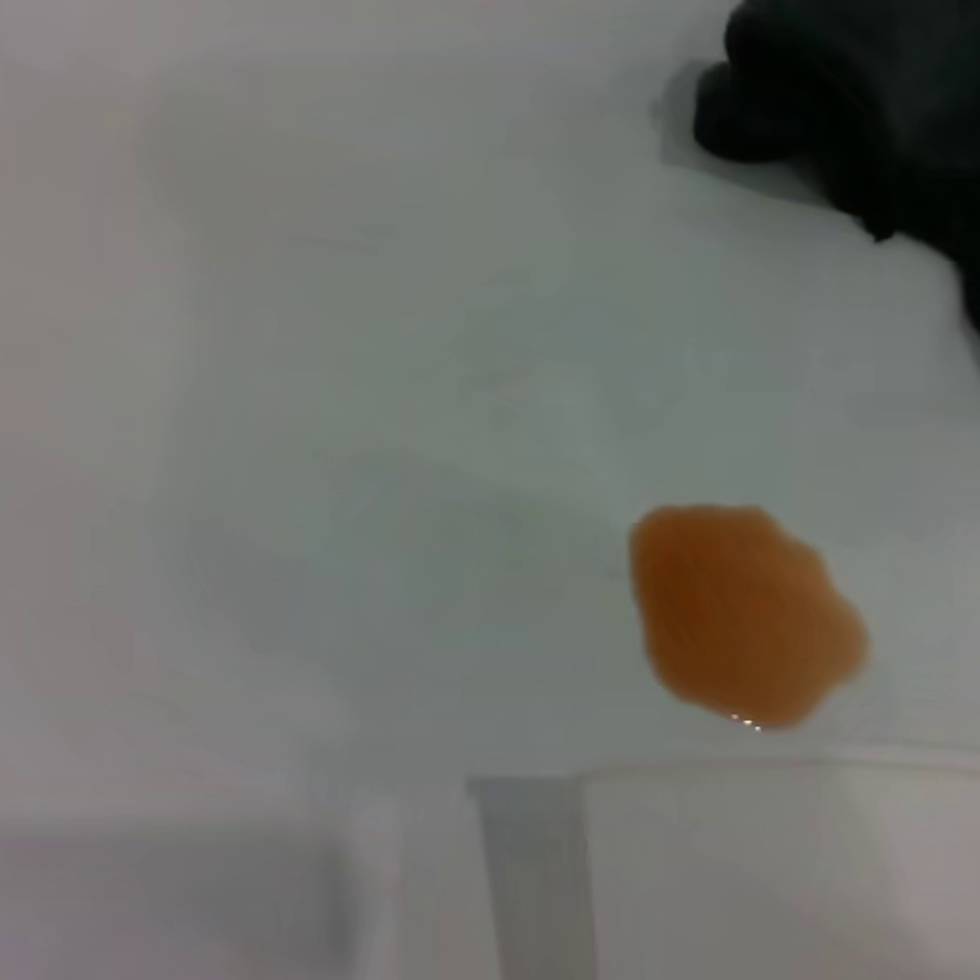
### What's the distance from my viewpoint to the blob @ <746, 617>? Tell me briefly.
From the viewpoint of this photo, the blob @ <746, 617> is 25.0 centimetres away.

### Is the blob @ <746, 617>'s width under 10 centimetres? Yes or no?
yes

